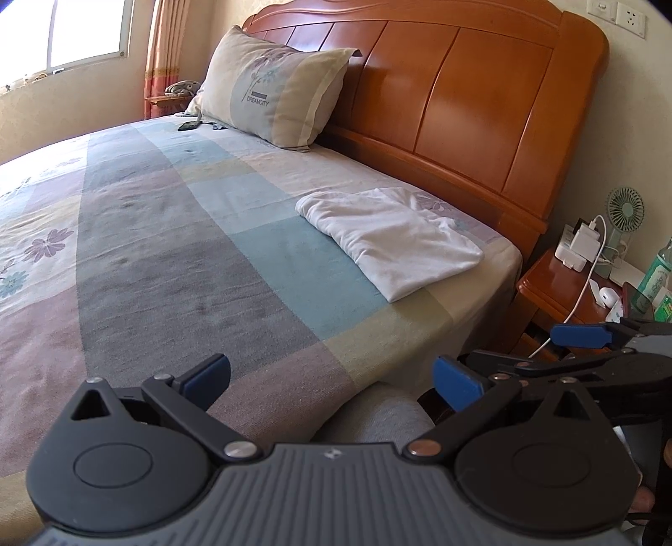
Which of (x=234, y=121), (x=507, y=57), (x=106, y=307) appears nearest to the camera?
(x=106, y=307)

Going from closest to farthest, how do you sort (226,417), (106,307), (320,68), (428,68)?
(226,417) → (106,307) → (428,68) → (320,68)

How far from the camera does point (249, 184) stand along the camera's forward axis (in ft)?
2.039

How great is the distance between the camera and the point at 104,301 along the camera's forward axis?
30.8 cm

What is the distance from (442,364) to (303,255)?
0.328 metres

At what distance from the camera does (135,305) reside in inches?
12.37

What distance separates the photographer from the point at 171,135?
95.0 centimetres

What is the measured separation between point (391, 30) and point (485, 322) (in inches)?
33.33

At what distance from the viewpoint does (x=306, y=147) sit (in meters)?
0.851

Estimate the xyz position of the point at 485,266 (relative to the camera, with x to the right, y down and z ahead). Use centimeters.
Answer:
(25.8, -2.9, 48.6)

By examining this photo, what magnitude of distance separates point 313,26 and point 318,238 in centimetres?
103.5

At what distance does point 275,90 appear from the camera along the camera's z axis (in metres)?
0.776

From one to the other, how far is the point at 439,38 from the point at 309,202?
61.0cm

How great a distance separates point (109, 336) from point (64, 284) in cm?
14.6

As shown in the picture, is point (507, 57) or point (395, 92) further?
point (395, 92)

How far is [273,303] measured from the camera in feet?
1.171

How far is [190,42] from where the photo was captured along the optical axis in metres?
1.725

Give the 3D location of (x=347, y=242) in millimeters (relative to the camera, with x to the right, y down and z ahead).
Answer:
(21, -57, 428)

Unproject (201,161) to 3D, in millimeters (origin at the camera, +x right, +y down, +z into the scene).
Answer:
(-334, -311, 704)

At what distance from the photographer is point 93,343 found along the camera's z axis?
26.1 cm

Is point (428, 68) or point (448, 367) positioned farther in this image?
point (428, 68)

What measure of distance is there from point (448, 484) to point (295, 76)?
941 mm

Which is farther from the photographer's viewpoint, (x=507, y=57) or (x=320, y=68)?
(x=320, y=68)
